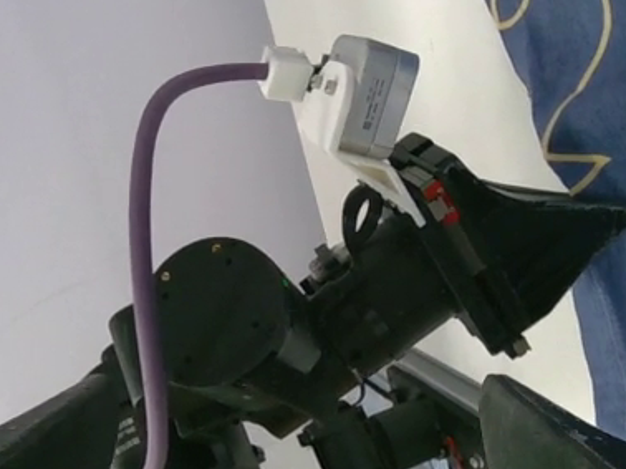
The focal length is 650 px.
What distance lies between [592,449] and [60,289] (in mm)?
808

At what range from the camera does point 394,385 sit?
721 mm

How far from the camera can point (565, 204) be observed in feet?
1.019

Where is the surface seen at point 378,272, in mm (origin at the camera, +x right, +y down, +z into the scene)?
(29, 17, 287)

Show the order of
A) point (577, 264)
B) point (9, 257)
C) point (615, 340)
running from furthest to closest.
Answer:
point (9, 257), point (615, 340), point (577, 264)

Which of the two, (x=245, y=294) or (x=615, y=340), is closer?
(x=245, y=294)

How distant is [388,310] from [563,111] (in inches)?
6.09

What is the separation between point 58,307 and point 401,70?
68.6cm

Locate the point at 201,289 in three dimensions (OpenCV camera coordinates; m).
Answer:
(-0.040, 0.020, 0.232)

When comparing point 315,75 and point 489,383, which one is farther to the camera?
point 315,75

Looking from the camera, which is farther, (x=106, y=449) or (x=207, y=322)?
(x=207, y=322)

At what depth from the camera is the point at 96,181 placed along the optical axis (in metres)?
0.815

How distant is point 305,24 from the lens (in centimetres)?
66.9

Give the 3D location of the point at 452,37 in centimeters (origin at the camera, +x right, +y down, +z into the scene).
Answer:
(9.1, -12.7, 43.2)

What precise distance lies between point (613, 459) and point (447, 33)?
15.14 inches

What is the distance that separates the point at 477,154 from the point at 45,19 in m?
0.576

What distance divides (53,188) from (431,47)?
1.739 ft

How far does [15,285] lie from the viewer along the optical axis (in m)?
0.799

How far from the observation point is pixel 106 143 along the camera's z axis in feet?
2.668

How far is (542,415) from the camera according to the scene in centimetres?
10.9

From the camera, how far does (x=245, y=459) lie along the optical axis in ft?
0.959

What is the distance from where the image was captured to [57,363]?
0.823 meters

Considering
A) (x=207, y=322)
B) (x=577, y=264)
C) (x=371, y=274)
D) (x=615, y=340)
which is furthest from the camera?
(x=615, y=340)
